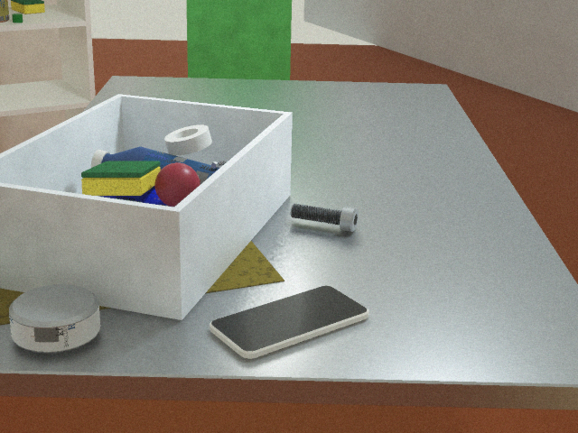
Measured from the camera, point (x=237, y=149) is 1221 mm away.
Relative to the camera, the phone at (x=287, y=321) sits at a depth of 885 mm.
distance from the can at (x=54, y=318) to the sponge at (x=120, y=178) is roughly 198 mm
